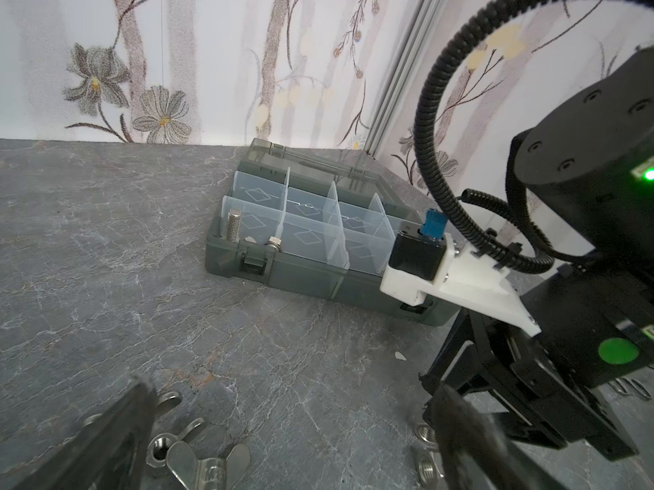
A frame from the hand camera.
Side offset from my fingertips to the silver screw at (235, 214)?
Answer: 6.0 centimetres left
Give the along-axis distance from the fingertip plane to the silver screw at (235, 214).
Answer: 21.8 centimetres
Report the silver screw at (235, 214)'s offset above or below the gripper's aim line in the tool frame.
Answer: 2.7 centimetres down
